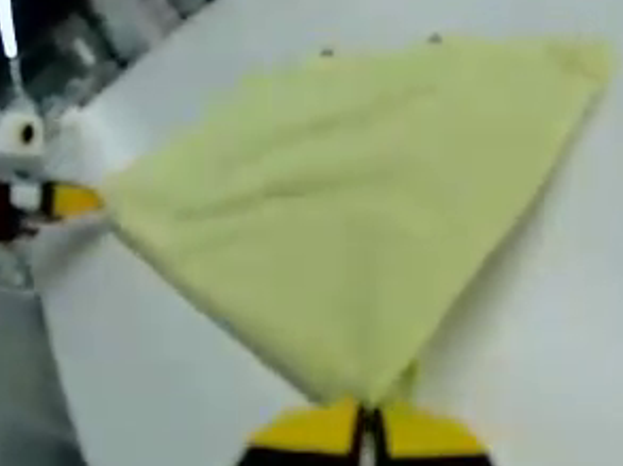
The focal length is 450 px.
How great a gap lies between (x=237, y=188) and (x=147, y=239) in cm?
8.3

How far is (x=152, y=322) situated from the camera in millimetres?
239

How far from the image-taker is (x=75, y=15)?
15.314 feet

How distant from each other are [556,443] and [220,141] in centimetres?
31.0

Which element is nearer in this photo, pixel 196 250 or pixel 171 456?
pixel 171 456

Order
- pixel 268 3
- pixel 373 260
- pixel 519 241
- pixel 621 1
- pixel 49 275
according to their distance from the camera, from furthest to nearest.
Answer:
pixel 268 3 > pixel 49 275 > pixel 621 1 > pixel 373 260 > pixel 519 241

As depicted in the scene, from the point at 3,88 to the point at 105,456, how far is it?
19.989 ft

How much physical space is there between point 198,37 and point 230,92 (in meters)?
0.651

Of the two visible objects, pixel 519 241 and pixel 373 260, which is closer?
pixel 519 241

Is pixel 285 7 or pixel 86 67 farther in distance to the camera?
pixel 86 67

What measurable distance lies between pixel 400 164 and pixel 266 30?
0.507 metres

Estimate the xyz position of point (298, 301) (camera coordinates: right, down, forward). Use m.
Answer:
(-0.005, 0.027, 0.174)

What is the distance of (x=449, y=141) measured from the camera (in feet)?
0.614

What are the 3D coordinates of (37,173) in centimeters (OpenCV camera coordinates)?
(-31.1, -5.9, 43.2)

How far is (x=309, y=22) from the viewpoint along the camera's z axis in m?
0.514

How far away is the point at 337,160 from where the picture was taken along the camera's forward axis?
22.5 centimetres

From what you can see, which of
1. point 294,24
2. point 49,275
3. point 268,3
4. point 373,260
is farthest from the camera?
point 268,3

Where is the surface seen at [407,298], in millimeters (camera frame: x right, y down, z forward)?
(31, 22, 144)

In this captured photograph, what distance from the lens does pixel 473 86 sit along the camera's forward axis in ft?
0.681

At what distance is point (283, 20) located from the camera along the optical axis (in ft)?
1.992

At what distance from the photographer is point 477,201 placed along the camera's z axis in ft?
0.511

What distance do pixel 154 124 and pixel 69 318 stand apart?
34.0 cm

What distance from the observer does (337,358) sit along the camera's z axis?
0.145 metres
